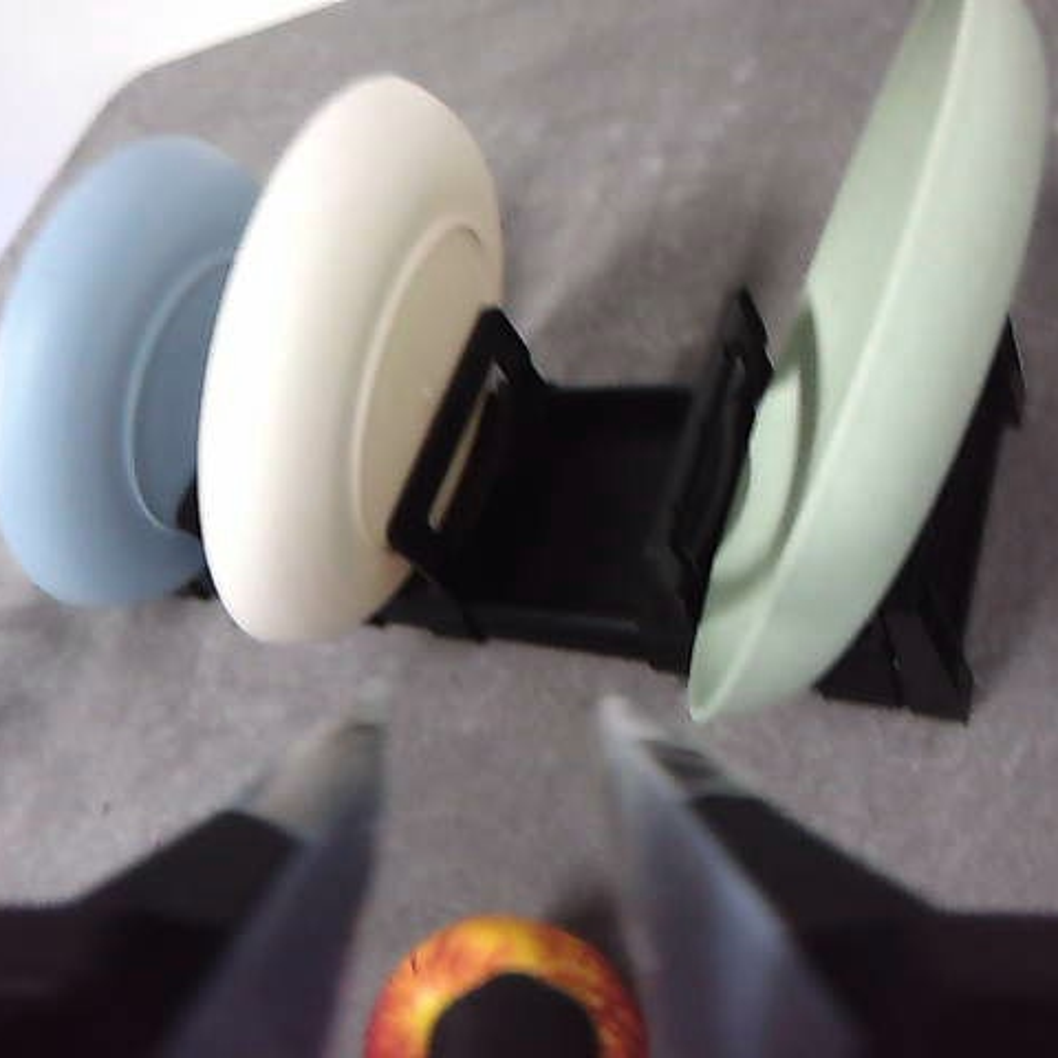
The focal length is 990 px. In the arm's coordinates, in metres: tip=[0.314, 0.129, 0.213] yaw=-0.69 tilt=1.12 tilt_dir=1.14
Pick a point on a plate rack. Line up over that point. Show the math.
Plate rack: at (589, 519)
Spot straight below the gripper: (821, 1035)
Error right in the picture ≈ -0.050 m
Error up in the picture ≈ 0.187 m
Picture right, in the arm's axes = (cos(yaw), sin(yaw)) = (cos(-0.69), sin(-0.69)) = (0.771, -0.637)
Picture up, in the arm's axes = (-sin(yaw), cos(yaw)) = (0.637, 0.771)
Move = error right × picture right + error up × picture up = -0.050 × (0.771, -0.637) + 0.187 × (0.637, 0.771) = (0.081, 0.176) m
Goal = tip + move = (0.314, 0.129) + (0.081, 0.176) = (0.395, 0.305) m
Length of the move = √(0.081² + 0.176²) = 0.194 m
Lined up already (within 0.02 m)? 0.194 ≥ 0.02, so no
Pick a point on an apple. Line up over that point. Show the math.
Apple: at (499, 946)
Spot straight below the gripper: (821, 1035)
Error right in the picture ≈ -0.067 m
Error up in the picture ≈ 0.016 m
Picture right, in the arm's axes = (cos(yaw), sin(yaw)) = (cos(-0.69), sin(-0.69)) = (0.771, -0.637)
Picture up, in the arm's axes = (-sin(yaw), cos(yaw)) = (0.637, 0.771)
Move = error right × picture right + error up × picture up = -0.067 × (0.771, -0.637) + 0.016 × (0.637, 0.771) = (-0.041, 0.055) m
Goal = tip + move = (0.314, 0.129) + (-0.041, 0.055) = (0.273, 0.184) m
Length of the move = √((-0.041)² + 0.055²) = 0.069 m
Lined up already (within 0.02 m)? 0.069 ≥ 0.02, so no
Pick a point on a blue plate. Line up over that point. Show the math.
Blue plate: at (84, 439)
Spot straight below the gripper: (821, 1035)
Error right in the picture ≈ -0.199 m
Error up in the picture ≈ 0.189 m
Picture right, in the arm's axes = (cos(yaw), sin(yaw)) = (cos(-0.69), sin(-0.69)) = (0.771, -0.637)
Picture up, in the arm's axes = (-sin(yaw), cos(yaw)) = (0.637, 0.771)
Move = error right × picture right + error up × picture up = -0.199 × (0.771, -0.637) + 0.189 × (0.637, 0.771) = (-0.033, 0.272) m
Goal = tip + move = (0.314, 0.129) + (-0.033, 0.272) = (0.281, 0.401) m
Length of the move = √((-0.033)² + 0.272²) = 0.274 m
Lined up already (within 0.02 m)? 0.274 ≥ 0.02, so no
